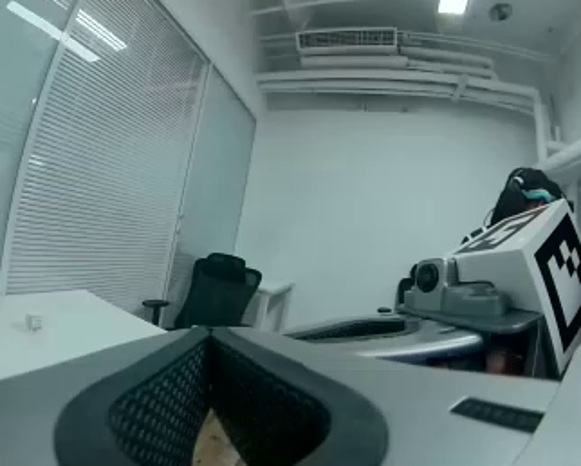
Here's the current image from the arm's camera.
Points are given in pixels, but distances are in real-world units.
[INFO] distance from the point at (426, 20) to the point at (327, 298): 9.4 ft
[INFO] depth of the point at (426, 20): 7.4 ft
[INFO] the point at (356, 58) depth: 7.3 ft
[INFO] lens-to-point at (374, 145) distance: 8.9 ft
